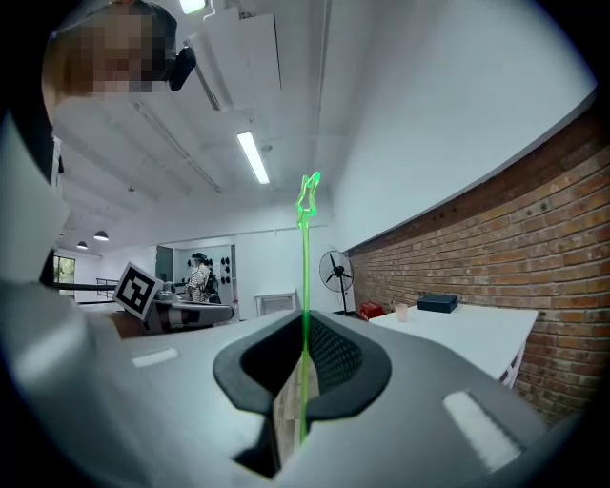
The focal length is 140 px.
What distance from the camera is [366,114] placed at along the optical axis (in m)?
1.233

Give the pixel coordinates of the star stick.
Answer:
(307, 257)

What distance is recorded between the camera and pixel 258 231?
10.933 ft

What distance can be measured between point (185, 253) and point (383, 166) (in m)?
6.450

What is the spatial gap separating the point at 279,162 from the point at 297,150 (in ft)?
1.571

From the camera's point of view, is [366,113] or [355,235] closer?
[366,113]

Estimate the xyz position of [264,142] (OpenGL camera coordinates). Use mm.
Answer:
(-661, 1491, -1852)

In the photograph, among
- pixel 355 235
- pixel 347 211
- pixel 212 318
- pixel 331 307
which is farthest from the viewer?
pixel 331 307

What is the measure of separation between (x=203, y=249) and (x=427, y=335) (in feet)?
15.357

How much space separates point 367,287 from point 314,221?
190.1cm

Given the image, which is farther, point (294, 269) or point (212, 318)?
point (294, 269)

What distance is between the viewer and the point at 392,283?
4.973ft

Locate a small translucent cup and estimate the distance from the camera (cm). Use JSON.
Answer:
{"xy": [402, 311], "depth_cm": 71.5}

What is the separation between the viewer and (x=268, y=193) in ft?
11.514

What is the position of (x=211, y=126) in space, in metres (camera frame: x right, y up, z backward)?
(-1.579, 1.874, -1.680)

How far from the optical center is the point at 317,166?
2.721 meters

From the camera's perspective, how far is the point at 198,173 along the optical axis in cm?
256.6

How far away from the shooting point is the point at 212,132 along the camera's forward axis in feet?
5.887

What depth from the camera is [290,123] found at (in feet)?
6.187
